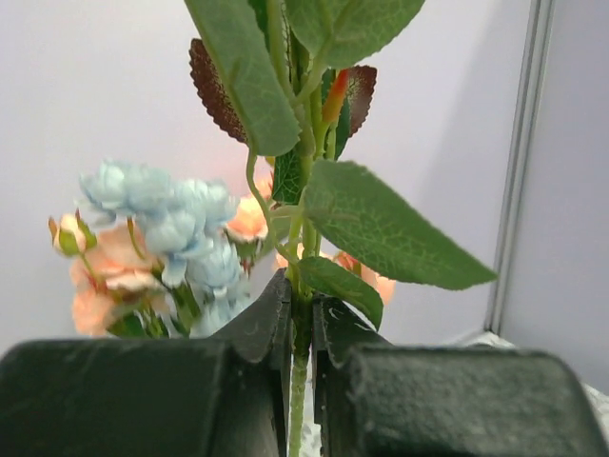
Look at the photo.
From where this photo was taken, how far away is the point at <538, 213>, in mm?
About 788 millimetres.

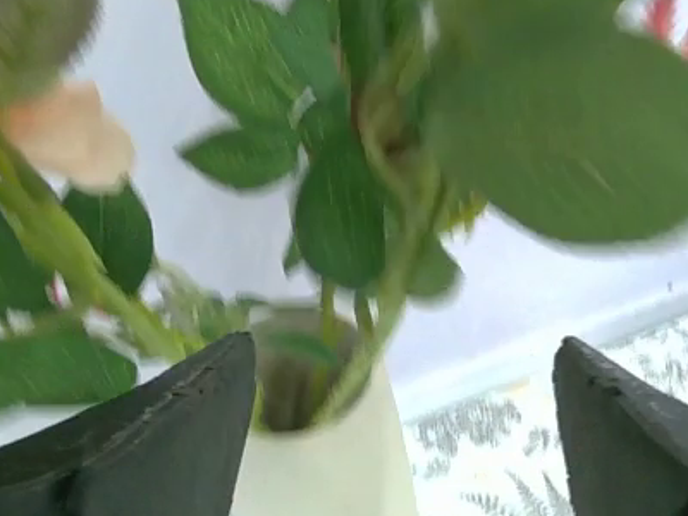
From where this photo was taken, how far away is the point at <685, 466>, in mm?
About 76 millimetres.

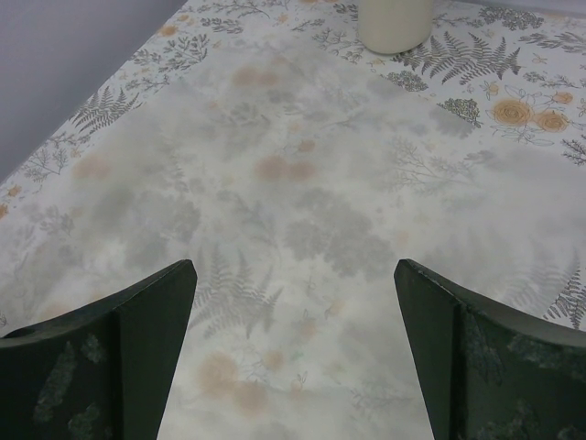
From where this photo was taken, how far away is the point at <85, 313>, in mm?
About 89 millimetres.

